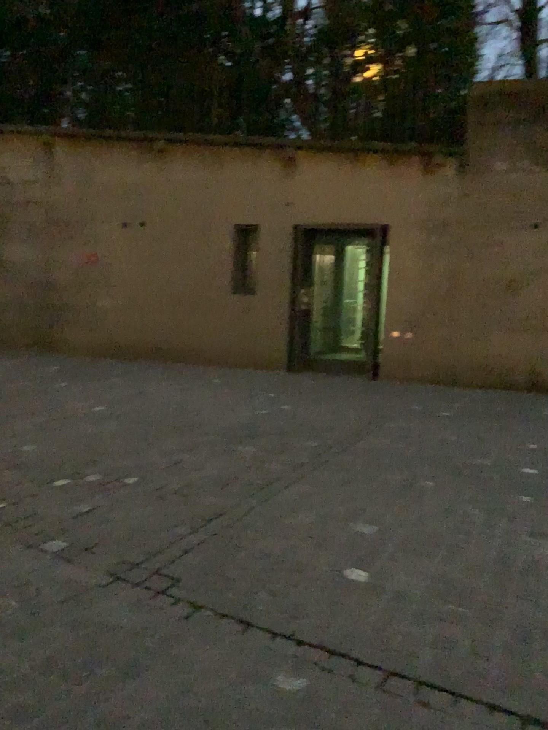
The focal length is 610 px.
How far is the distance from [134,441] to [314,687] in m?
2.86

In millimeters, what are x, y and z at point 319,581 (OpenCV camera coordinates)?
(195, 938, 2541)

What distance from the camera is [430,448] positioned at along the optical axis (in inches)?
175

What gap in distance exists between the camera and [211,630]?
7.08 ft

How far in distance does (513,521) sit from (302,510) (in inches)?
43.8

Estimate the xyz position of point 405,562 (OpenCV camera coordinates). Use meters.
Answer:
(0.59, 0.92, 2.73)

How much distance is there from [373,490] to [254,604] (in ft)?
4.67

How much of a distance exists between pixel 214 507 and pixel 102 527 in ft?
1.99

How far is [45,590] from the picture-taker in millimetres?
2361

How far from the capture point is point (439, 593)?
2.47m

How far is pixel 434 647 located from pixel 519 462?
237 centimetres

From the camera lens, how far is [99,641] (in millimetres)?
2037

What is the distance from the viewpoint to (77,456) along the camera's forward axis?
161 inches

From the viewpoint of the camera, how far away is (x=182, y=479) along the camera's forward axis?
372 centimetres

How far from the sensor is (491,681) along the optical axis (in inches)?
77.2

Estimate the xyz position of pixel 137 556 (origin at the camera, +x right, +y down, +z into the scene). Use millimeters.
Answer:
(-602, 882, 2697)

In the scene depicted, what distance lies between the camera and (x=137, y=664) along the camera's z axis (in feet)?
6.32
